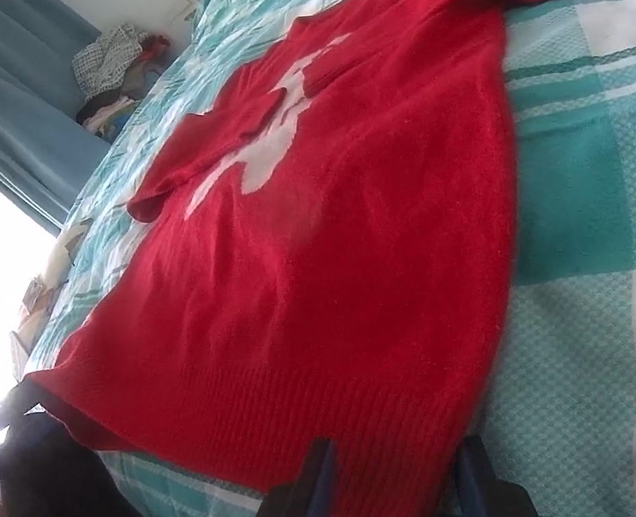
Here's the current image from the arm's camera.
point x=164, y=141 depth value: 630 mm
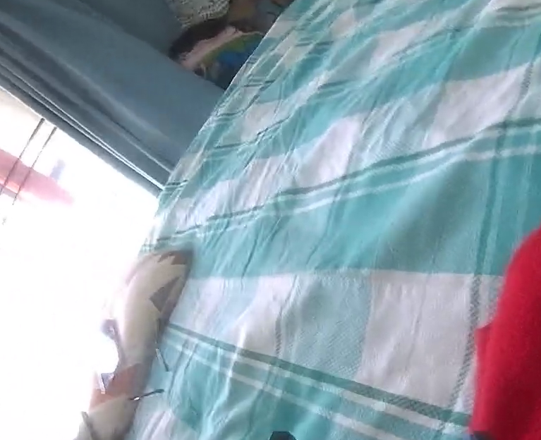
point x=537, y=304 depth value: 134 mm
